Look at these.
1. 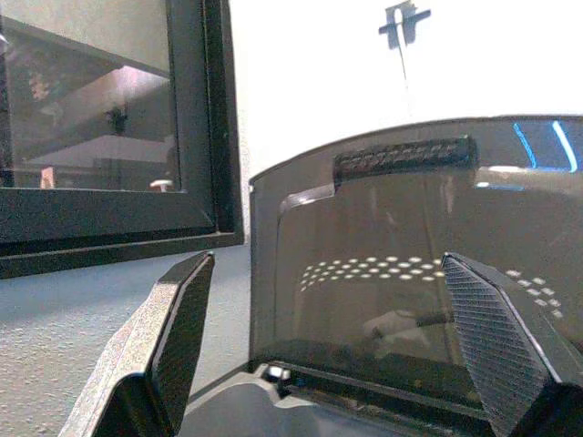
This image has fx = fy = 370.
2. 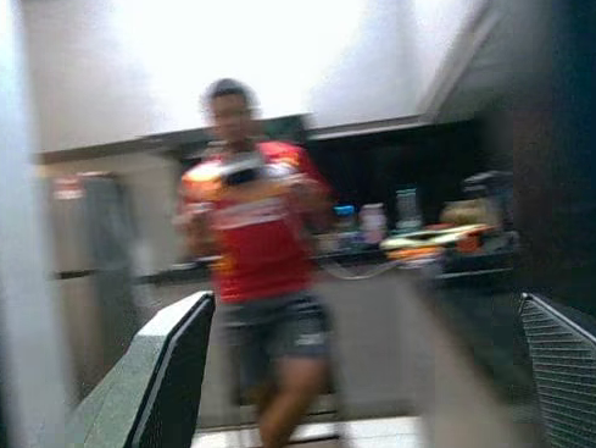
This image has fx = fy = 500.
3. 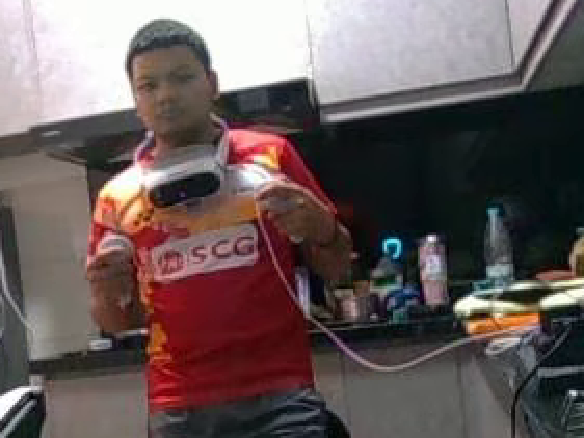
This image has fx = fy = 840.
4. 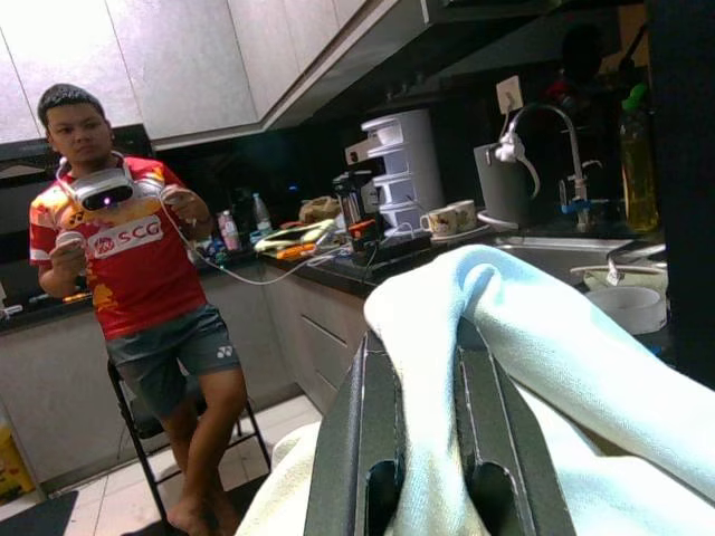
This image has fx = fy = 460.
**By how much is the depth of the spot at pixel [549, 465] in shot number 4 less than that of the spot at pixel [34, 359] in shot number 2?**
40.3 inches

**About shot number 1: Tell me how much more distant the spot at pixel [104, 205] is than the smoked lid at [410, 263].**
5.3 inches

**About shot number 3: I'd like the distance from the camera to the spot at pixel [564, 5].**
58.5 inches

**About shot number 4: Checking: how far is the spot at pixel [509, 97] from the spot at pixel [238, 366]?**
39.7 inches

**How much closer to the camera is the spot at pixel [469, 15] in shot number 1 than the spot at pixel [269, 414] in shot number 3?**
32.6 inches

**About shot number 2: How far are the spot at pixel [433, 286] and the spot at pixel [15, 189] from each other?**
36.1 inches

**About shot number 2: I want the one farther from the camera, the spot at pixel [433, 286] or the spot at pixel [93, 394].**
the spot at pixel [433, 286]

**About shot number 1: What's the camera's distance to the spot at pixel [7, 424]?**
15.7 inches

